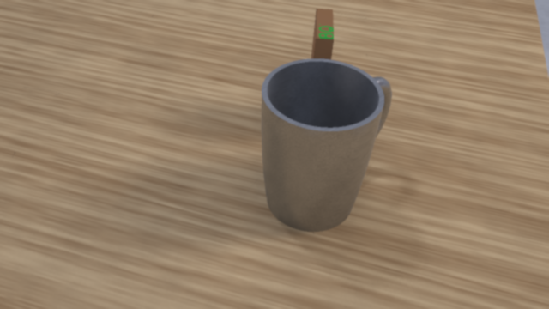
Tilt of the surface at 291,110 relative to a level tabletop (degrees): 88
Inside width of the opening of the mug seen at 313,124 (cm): 7.1
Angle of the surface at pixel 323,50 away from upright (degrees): 0
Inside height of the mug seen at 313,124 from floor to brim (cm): 9.7
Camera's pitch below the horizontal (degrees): 43
